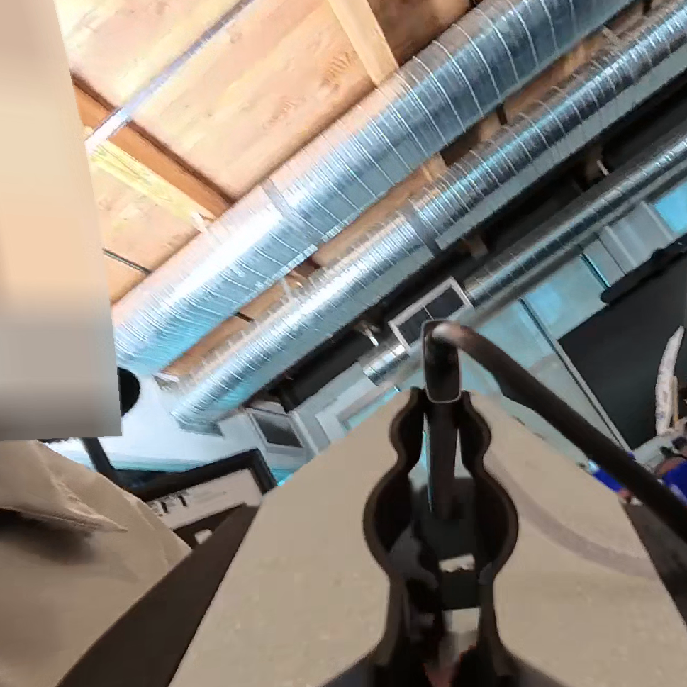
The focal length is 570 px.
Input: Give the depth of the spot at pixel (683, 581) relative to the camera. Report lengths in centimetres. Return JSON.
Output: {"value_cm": 6.8}
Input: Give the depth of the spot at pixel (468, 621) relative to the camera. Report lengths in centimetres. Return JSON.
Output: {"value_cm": 24.5}
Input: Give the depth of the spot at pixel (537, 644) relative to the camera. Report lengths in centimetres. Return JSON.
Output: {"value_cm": 6.3}
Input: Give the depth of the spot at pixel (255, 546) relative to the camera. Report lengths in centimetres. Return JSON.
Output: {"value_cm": 8.6}
